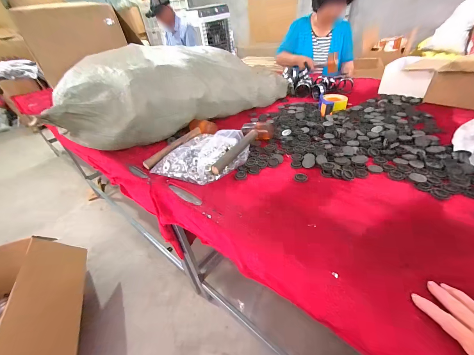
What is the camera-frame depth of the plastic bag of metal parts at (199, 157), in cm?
62.3
